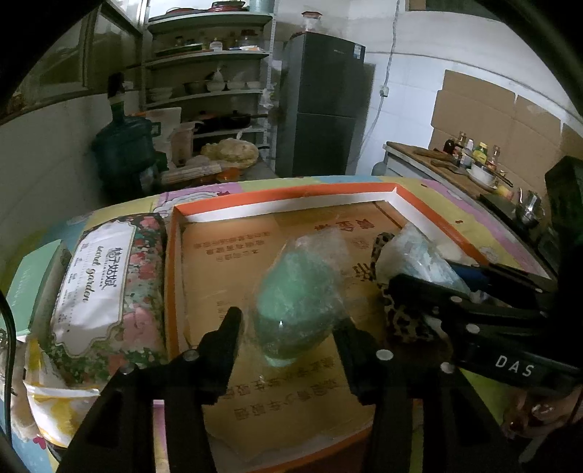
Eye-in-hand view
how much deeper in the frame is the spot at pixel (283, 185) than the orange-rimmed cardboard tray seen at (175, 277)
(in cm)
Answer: 17.5 centimeters
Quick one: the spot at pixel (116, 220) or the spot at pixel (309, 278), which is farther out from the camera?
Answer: the spot at pixel (116, 220)
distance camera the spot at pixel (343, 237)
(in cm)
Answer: 23.1 centimeters
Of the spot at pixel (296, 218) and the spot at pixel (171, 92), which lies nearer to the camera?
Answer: the spot at pixel (296, 218)
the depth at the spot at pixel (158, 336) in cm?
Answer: 9.5 centimeters
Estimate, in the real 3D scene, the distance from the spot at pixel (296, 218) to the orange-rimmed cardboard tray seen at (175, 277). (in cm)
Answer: 14.5 centimeters
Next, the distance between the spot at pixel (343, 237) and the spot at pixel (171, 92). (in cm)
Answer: 185.2 centimeters
